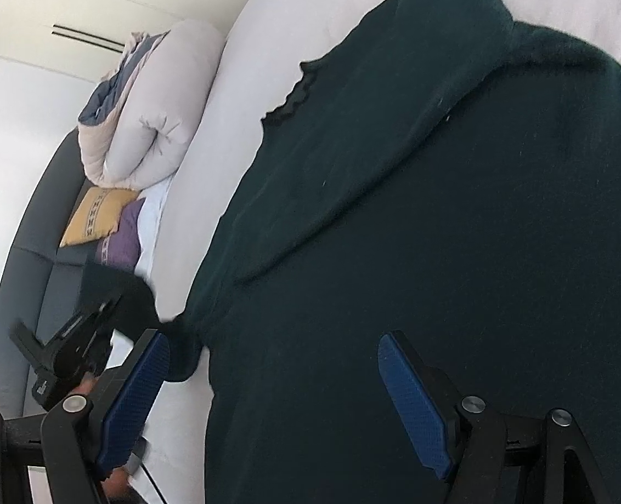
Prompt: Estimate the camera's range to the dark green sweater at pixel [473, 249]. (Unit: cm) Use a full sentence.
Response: From the lens, the dark green sweater at pixel [473, 249] is about 16.9 centimeters away.

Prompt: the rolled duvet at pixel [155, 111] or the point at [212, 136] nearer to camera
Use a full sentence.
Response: Comparing how far the rolled duvet at pixel [155, 111] and the point at [212, 136] are from the camera, the nearer is the point at [212, 136].

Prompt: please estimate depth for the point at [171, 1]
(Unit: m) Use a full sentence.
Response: Seen from the camera, the point at [171, 1] lies at a depth of 1.737 meters.

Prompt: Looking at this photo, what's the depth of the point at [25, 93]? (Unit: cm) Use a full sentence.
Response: The z-distance from the camera to the point at [25, 93] is 178.9 centimeters.

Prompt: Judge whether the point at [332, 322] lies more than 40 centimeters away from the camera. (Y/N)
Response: N.

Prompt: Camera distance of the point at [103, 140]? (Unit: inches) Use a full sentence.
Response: Relative to the camera, the point at [103, 140] sits at a depth of 45.3 inches.

